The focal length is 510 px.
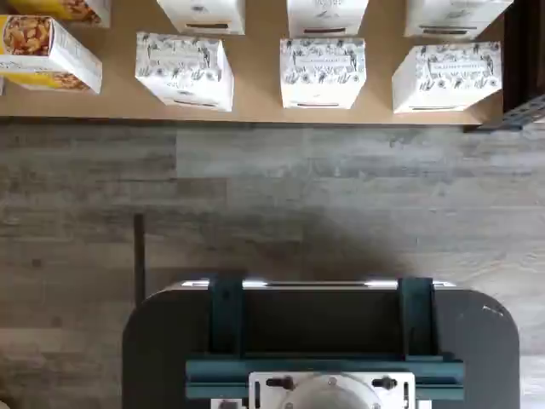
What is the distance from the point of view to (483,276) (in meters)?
0.97

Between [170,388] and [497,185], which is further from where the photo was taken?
[497,185]

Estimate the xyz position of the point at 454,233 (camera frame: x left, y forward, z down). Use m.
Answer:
(-0.329, 0.971, 0.038)

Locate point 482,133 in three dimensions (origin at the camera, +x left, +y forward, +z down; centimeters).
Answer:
(-38.1, 97.1, -15.1)

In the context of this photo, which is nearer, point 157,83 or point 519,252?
point 157,83

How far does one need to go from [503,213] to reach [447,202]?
0.11 meters

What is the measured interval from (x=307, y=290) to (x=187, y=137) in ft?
1.58

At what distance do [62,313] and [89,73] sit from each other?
454 millimetres

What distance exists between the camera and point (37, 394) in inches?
39.03

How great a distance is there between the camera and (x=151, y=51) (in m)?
0.74

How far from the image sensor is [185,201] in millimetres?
984

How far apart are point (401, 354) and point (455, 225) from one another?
431 mm

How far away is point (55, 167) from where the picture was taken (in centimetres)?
99.2

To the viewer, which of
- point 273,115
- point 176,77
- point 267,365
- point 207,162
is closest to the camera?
point 267,365

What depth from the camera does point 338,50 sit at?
28.74 inches

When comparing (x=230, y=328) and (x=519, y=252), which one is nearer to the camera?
(x=230, y=328)

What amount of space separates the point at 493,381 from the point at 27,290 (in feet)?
2.72

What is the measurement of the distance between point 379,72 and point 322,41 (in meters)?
0.21

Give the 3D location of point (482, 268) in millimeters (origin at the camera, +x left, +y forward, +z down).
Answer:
(-380, 969, 103)

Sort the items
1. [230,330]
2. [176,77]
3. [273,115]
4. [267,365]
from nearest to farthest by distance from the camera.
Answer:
[267,365]
[230,330]
[176,77]
[273,115]

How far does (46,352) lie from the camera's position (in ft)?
3.25

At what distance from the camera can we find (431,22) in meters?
0.83

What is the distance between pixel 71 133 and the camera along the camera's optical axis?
99.1cm
